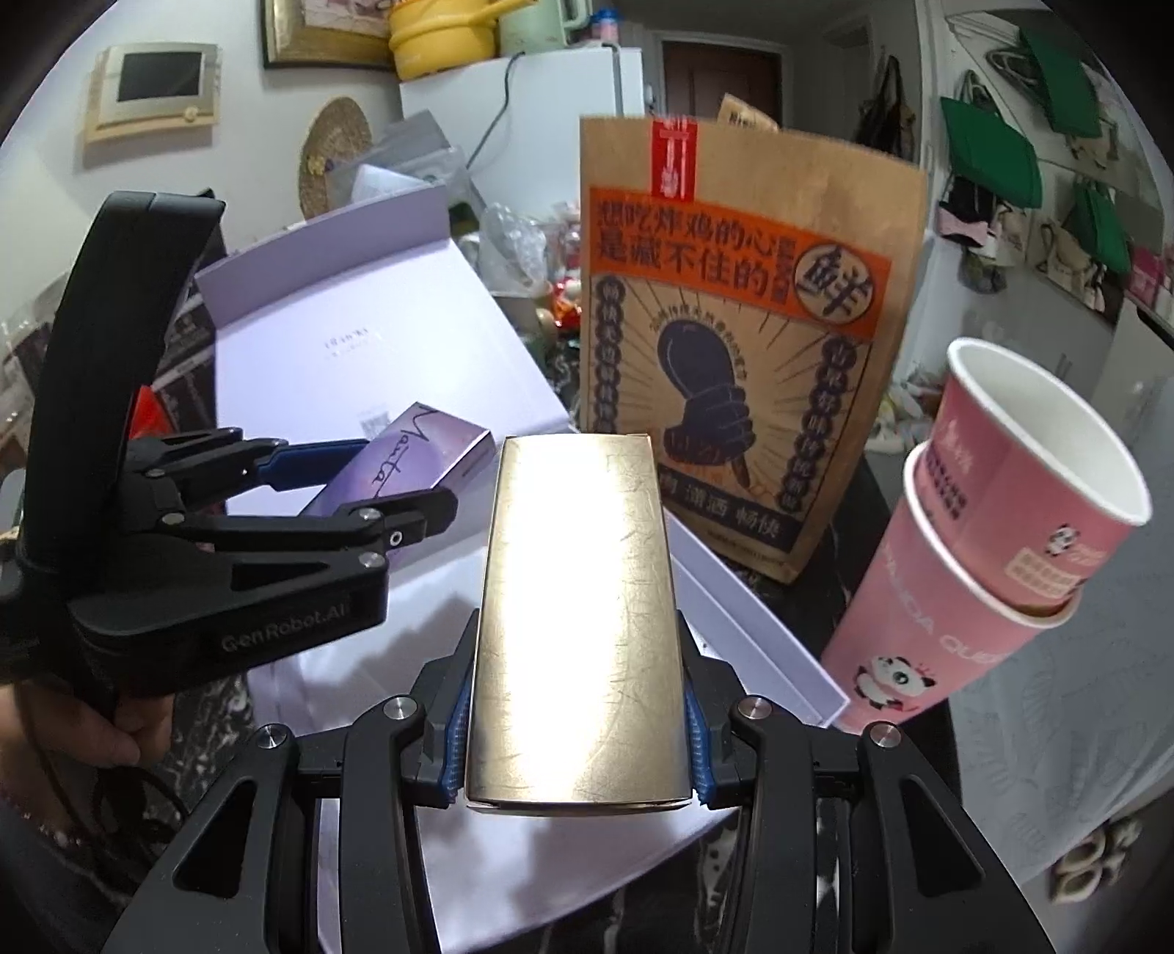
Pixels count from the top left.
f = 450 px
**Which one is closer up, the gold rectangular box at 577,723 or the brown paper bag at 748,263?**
The gold rectangular box sits closer.

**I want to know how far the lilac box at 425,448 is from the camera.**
About 175 millimeters from the camera.

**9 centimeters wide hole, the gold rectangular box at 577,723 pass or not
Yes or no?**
Yes

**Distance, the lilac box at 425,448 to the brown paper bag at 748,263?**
Close to 152 millimeters.

